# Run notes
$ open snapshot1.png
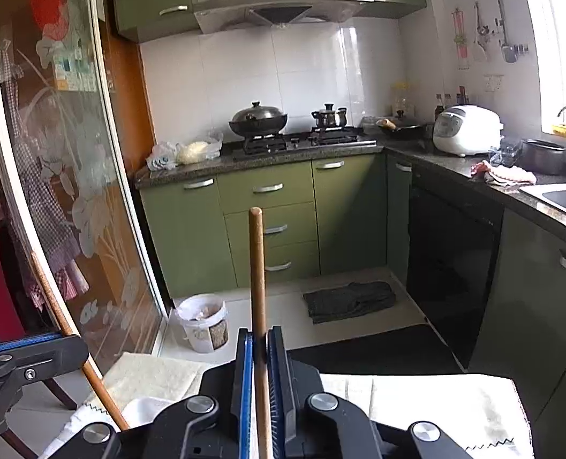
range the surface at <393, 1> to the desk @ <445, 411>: 75.7 in
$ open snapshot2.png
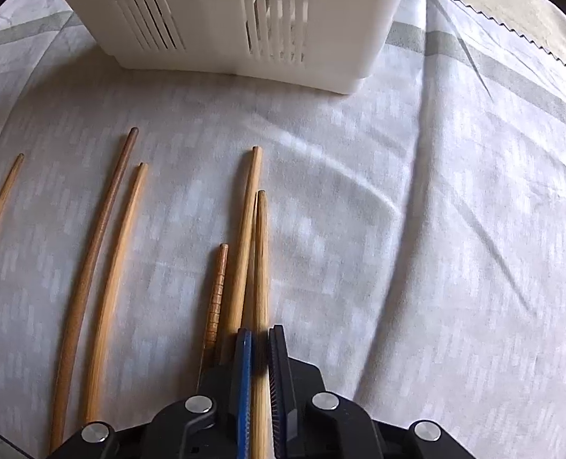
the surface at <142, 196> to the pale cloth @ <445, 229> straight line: 5.3 in
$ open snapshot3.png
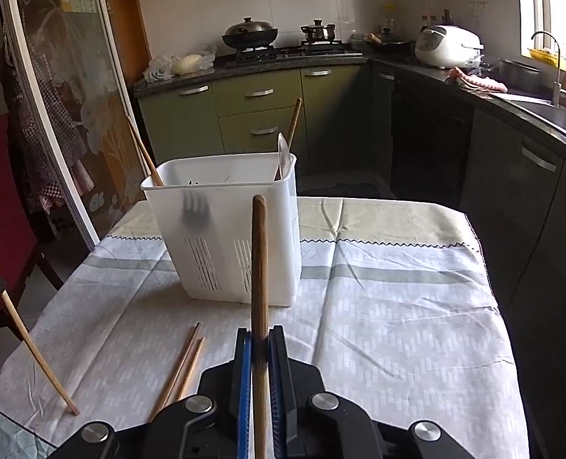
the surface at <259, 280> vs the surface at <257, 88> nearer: the surface at <259, 280>
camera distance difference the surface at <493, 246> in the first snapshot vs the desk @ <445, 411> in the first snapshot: 21.7 in
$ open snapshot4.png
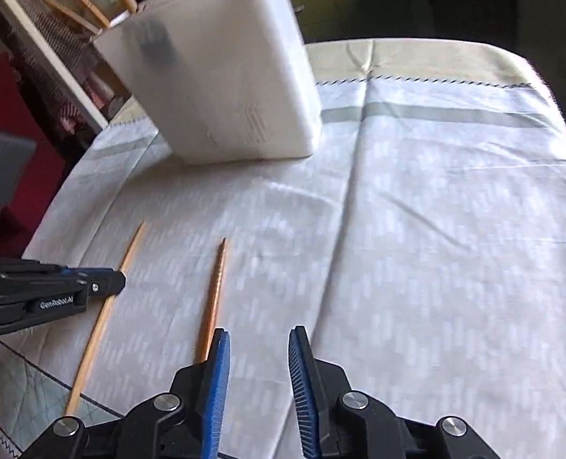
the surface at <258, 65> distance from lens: 7.7 in
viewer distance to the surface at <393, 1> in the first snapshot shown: 56.9 in
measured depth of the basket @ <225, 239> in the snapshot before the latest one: 12.1 in
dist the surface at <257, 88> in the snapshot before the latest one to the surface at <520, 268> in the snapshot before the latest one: 56.3 in
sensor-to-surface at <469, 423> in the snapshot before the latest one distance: 8.6 in
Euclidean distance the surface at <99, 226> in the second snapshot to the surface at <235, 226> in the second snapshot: 2.4 in
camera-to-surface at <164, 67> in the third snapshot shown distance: 64.6 in
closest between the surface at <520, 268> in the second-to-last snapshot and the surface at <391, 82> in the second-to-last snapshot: the surface at <520, 268> in the second-to-last snapshot
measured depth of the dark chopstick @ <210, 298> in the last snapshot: 8.4 in
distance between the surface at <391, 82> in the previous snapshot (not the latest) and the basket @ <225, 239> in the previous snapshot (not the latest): 56.4 in
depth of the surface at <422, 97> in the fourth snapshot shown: 10.8 in
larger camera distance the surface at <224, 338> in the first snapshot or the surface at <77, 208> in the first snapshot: the surface at <224, 338> in the first snapshot
